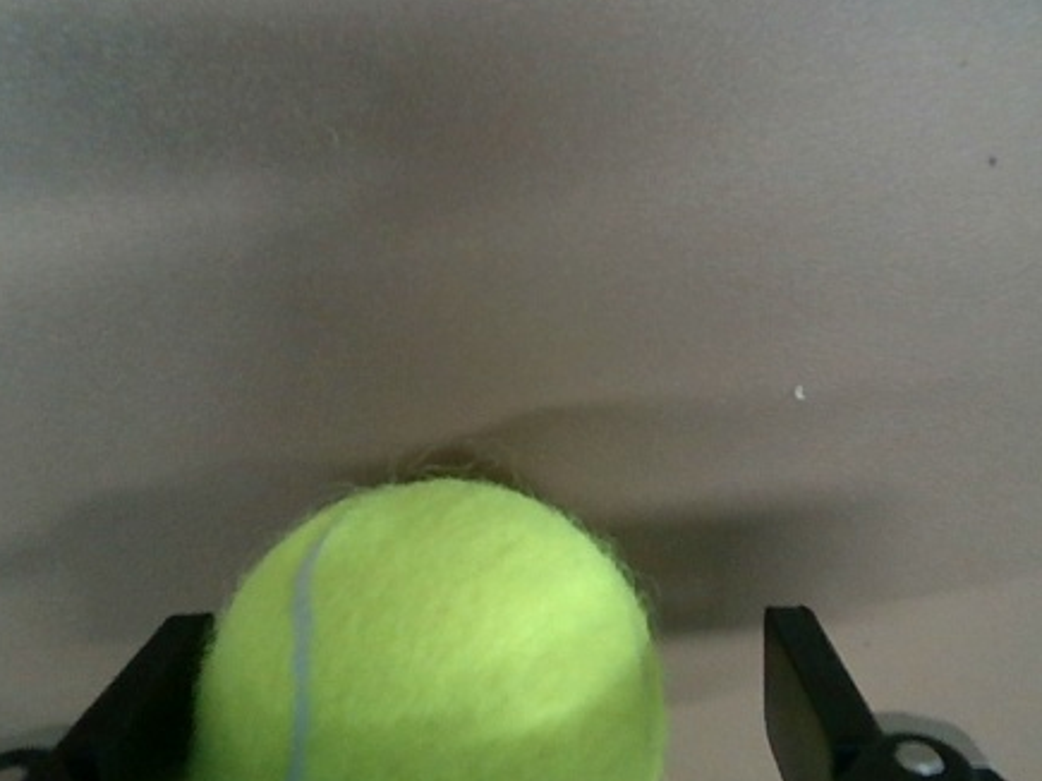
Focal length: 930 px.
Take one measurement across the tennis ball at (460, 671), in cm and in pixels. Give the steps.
Physical size ≈ 6.2 cm
Endpoints: (202, 671), (659, 671)
Size in pixels = 659 - 202 = 457 px
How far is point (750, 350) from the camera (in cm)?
15.0
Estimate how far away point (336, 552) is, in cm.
12.4
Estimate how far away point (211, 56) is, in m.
0.131
